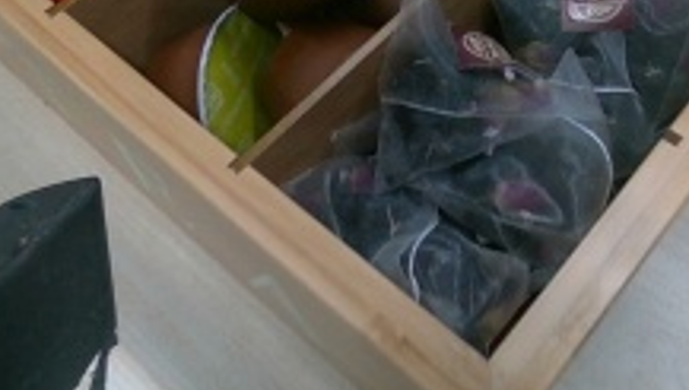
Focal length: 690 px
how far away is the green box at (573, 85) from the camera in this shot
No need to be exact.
I can't answer that: there isn't a green box in the photo.

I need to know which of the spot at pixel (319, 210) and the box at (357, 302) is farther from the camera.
The spot at pixel (319, 210).

